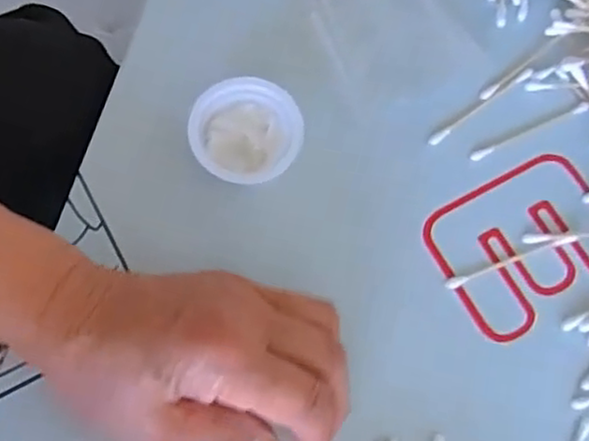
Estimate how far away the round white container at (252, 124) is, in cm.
34.6
